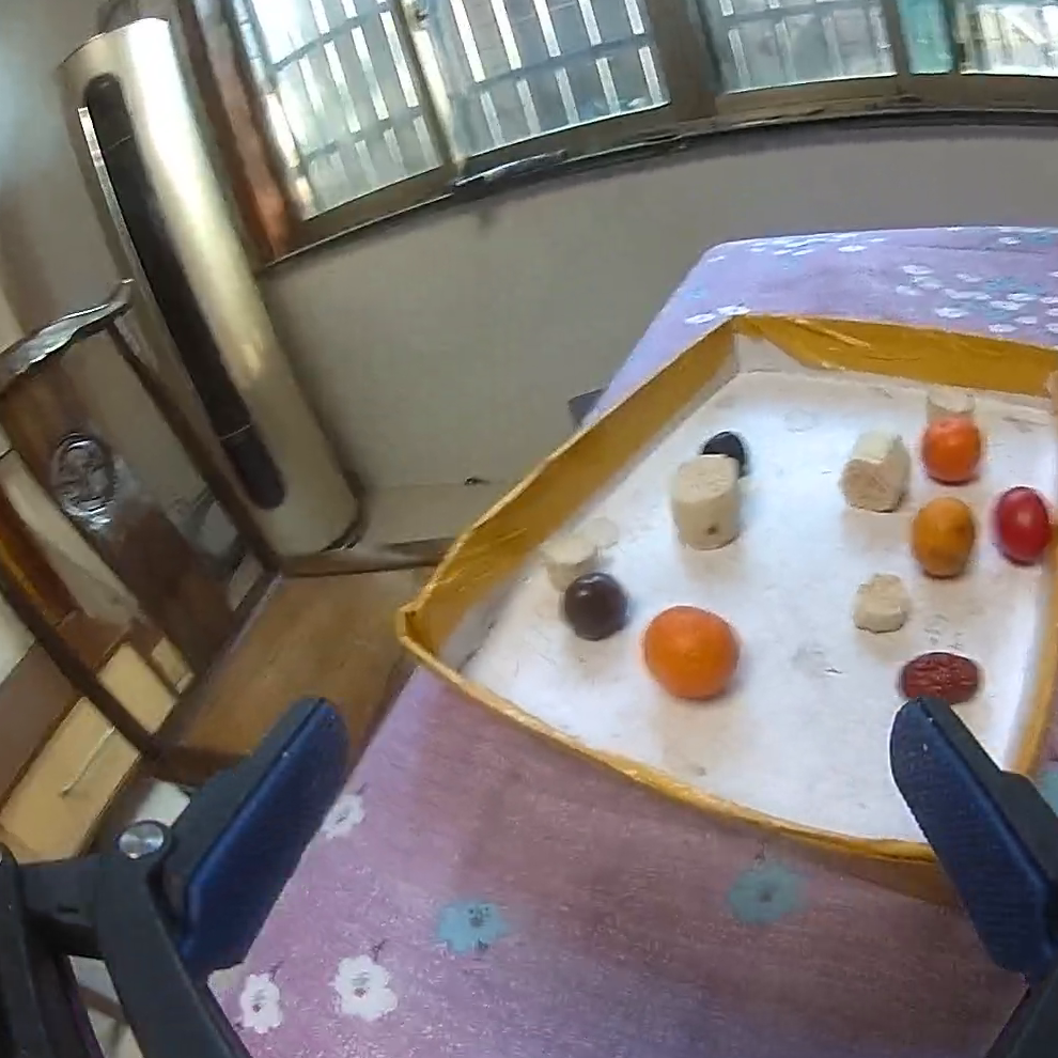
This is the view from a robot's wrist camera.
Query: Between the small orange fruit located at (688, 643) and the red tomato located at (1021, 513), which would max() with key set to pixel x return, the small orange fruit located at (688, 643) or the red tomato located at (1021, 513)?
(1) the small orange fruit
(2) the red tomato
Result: (2) the red tomato
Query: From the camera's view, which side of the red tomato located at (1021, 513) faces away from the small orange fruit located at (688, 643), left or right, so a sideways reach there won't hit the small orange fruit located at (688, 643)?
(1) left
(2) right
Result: (2) right
